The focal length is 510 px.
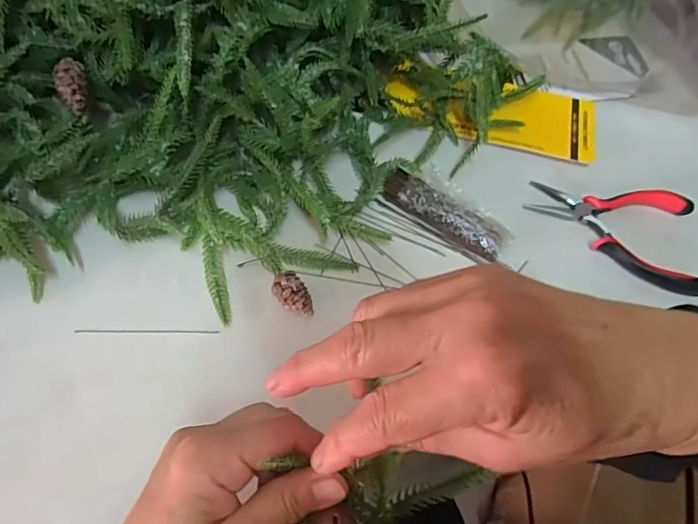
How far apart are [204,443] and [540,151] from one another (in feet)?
1.25

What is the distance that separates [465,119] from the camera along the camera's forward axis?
0.47 metres

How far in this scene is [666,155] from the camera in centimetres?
48.6

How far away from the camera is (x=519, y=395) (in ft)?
0.54

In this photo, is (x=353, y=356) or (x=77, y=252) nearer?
(x=353, y=356)

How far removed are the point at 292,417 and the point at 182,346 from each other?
15.8cm

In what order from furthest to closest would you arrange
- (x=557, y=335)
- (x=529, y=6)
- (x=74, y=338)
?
(x=529, y=6)
(x=74, y=338)
(x=557, y=335)

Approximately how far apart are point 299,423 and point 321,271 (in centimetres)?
17.8

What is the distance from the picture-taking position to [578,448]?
176mm

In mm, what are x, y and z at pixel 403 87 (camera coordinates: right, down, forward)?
(48, -158, 486)

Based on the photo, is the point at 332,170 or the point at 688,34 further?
the point at 688,34

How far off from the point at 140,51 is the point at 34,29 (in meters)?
0.09

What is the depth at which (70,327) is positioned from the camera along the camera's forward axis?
1.140 feet

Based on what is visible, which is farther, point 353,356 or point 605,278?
point 605,278

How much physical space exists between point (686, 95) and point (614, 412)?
1.470 ft

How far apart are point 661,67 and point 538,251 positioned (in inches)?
10.01

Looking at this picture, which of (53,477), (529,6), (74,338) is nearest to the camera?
(53,477)

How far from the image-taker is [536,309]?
18.9 cm

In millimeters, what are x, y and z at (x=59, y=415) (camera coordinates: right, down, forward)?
(-192, 102, 317)

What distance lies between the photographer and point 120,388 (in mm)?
332

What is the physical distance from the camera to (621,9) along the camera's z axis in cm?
56.0

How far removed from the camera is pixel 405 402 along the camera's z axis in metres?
0.18

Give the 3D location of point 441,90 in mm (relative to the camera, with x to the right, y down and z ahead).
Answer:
(75, -141, 448)
